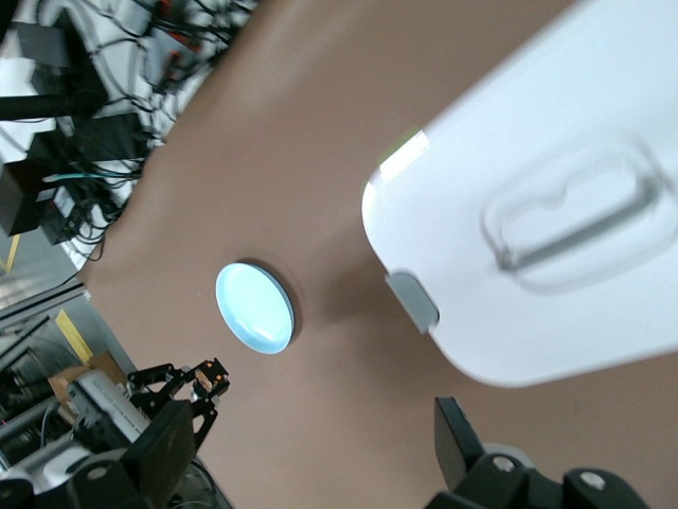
(1) What's the distance to the spot at [346, 395] from the camera position? Measure in m. No need to be exact. Tell me briefly.
Solution: 0.75 m, roughly.
(2) Tell me which of the spot at [529, 190] and the spot at [657, 414] sits nearer to the lens. Tell me briefly.
Solution: It looks like the spot at [529, 190] is nearer.
(3) Less than 0.18 m from the camera: is that where the spot at [545, 249] is?
Solution: no
(4) Quick check: how far is the spot at [116, 329] from the spot at [657, 414]? Measure in m. No need to be exact. Tell me briefly.
Solution: Roughly 1.23 m in a straight line.
(5) Quick one: how much further out is the spot at [116, 329] than the spot at [343, 174]? Measure in m. No need to be exact. Tell me briefly.
Solution: That's about 0.59 m.
(6) How far is the spot at [545, 249] away from the spot at [346, 395]? Measure in m. No need to be exact. Tell me briefly.
Solution: I get 0.52 m.
(7) What depth does the camera see the spot at [428, 485] at? Measure in m. No need to be exact. Tell me briefly.
Solution: About 0.72 m.
